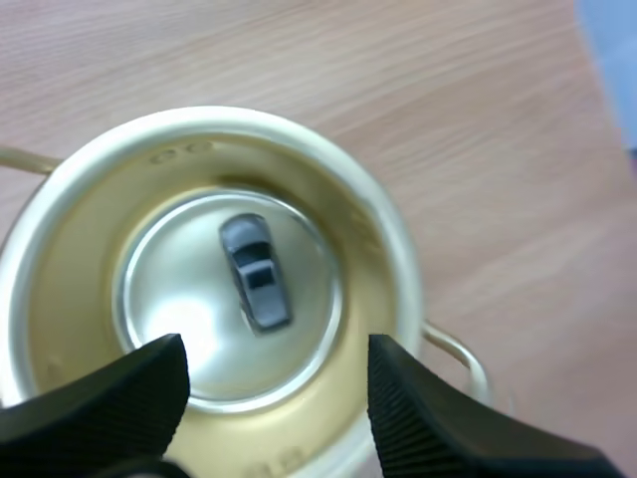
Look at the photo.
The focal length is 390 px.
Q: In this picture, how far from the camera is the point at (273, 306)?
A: roughly 214 millimeters
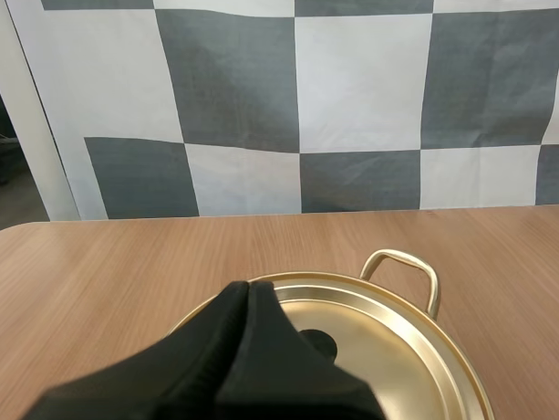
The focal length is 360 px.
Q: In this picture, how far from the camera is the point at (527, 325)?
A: roughly 285 millimeters
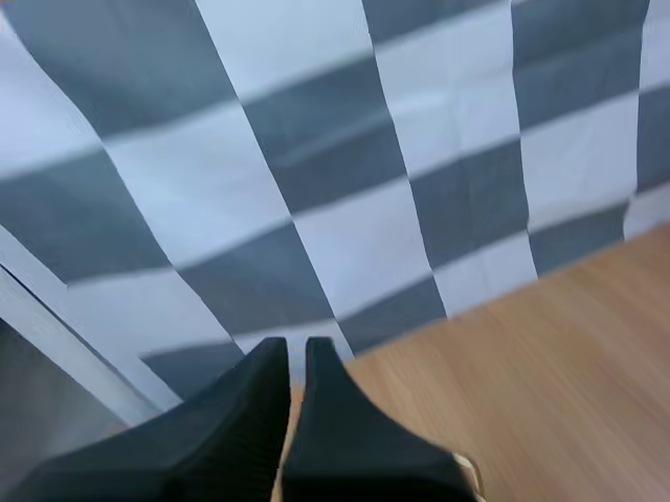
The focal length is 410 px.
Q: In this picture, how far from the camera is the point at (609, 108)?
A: roughly 516 millimeters
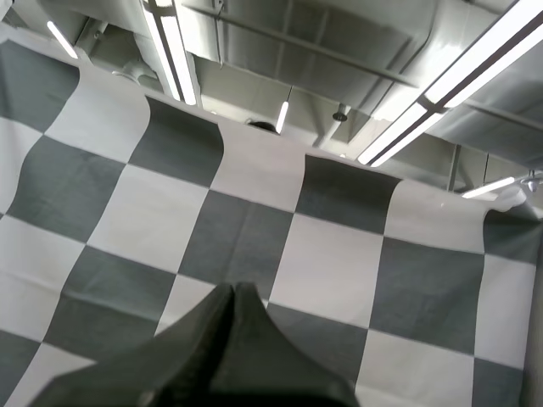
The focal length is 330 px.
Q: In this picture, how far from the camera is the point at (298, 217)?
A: roughly 569 millimeters
